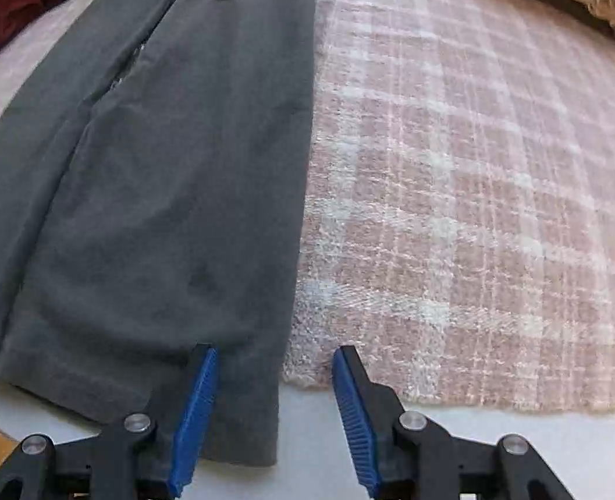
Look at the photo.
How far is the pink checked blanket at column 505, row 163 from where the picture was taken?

16.9 cm

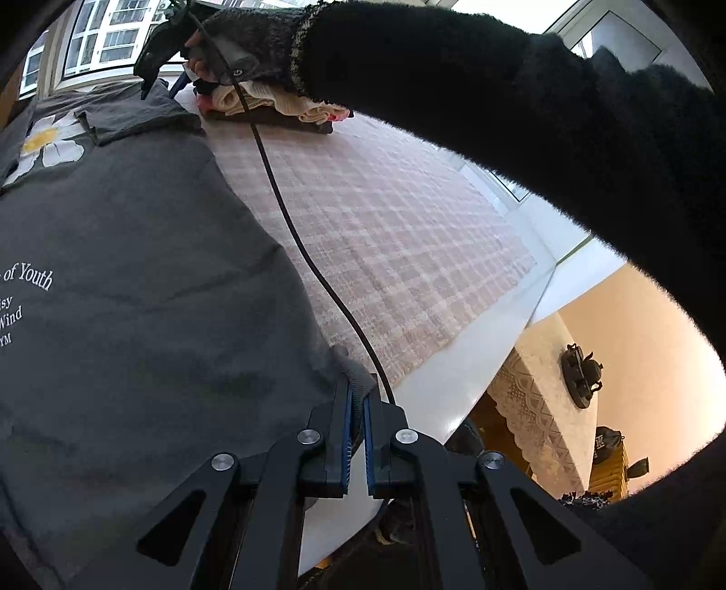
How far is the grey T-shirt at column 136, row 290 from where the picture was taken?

13.1 cm

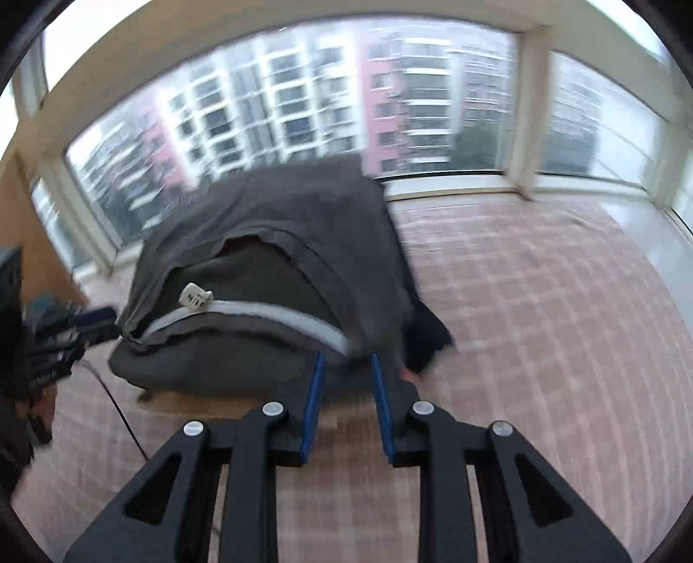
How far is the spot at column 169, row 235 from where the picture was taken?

20.5 cm

